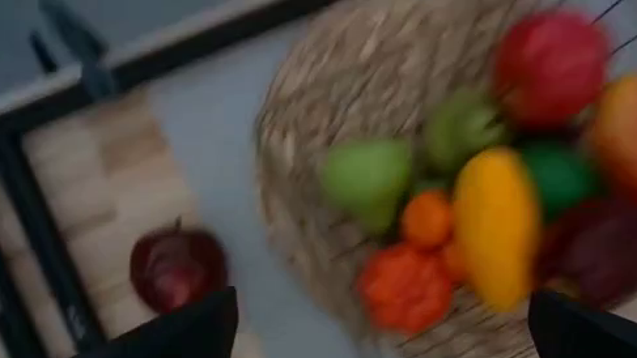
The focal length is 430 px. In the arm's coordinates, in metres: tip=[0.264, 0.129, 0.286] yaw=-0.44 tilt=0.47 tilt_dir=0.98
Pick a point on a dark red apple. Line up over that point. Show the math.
Dark red apple: pixel (179, 261)
Going straight down, the gripper lands at: (341, 293)
Offset right in the image ≈ -0.128 m
Offset up in the image ≈ 0.025 m
Image right, in the arm's axes = (cos(yaw), sin(yaw)) = (cos(-0.44), sin(-0.44)) = (0.905, -0.426)
Image up, in the arm's axes = (-sin(yaw), cos(yaw)) = (0.426, 0.905)
Move = offset right × image right + offset up × image up = -0.128 × (0.905, -0.426) + 0.025 × (0.426, 0.905) = (-0.105, 0.077) m
Goal = tip + move = (0.264, 0.129) + (-0.105, 0.077) = (0.159, 0.206) m
Distance to move = √((-0.105)² + 0.077²) = 0.130 m
Lined up to begin with (within 0.02 m)? 0.130 ≥ 0.02, so no
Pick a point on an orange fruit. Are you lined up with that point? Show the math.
Orange fruit: pixel (425, 216)
Going straight down, the gripper lands at: (341, 293)
Offset right in the image ≈ 0.061 m
Offset up in the image ≈ 0.061 m
Image right, in the arm's axes = (cos(yaw), sin(yaw)) = (cos(-0.44), sin(-0.44)) = (0.905, -0.426)
Image up, in the arm's axes = (-sin(yaw), cos(yaw)) = (0.426, 0.905)
Move = offset right × image right + offset up × image up = 0.061 × (0.905, -0.426) + 0.061 × (0.426, 0.905) = (0.081, 0.029) m
Goal = tip + move = (0.264, 0.129) + (0.081, 0.029) = (0.345, 0.158) m
Distance to move = √(0.081² + 0.029²) = 0.086 m
Lined up (within 0.02 m)? 0.086 ≥ 0.02, so no
